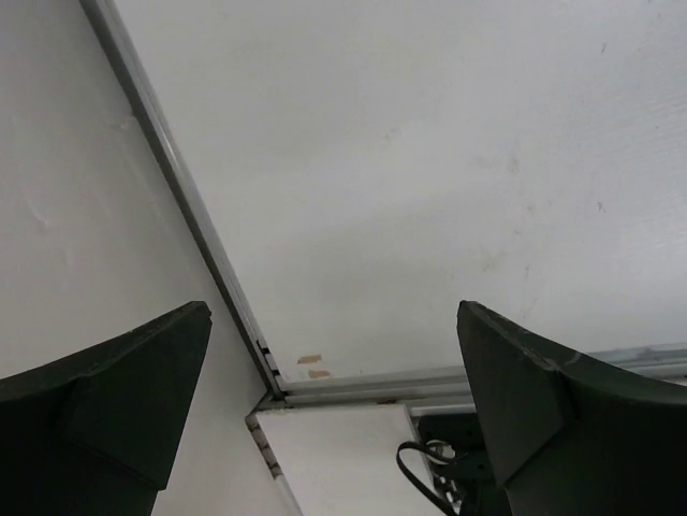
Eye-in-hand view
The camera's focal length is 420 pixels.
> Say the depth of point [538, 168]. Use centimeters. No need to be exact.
29 centimeters.
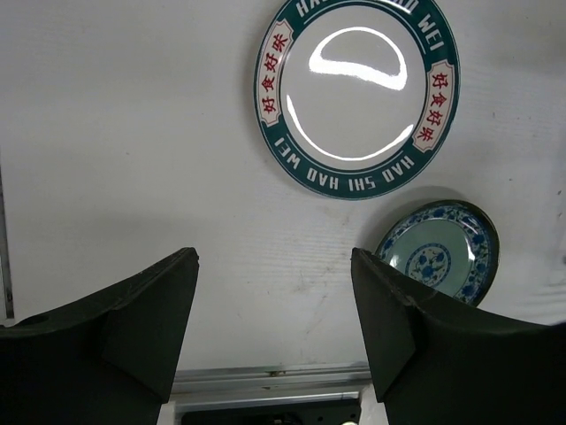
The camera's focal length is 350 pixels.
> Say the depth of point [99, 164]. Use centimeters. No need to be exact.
27 centimeters.
